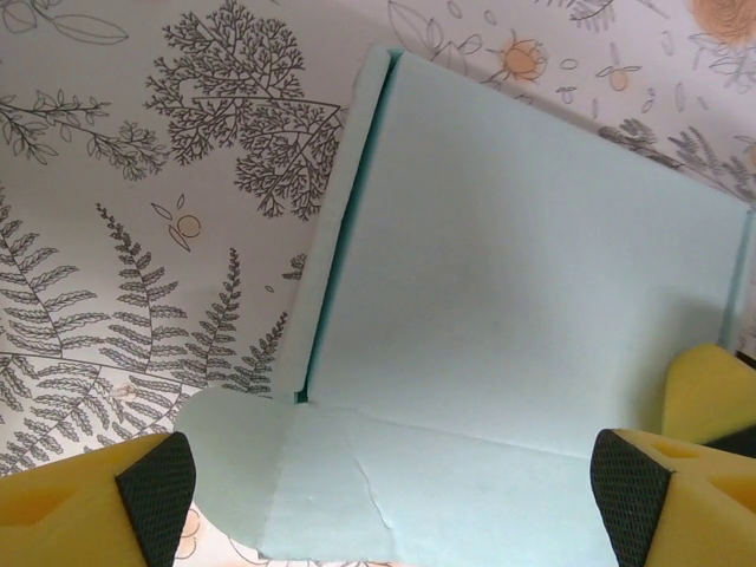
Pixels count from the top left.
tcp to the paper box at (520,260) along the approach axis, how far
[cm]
~6.5 centimetres.

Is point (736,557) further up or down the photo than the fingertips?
Down.

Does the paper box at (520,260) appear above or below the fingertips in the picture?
Above.

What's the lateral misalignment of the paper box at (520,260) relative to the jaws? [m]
Right 0.042 metres.

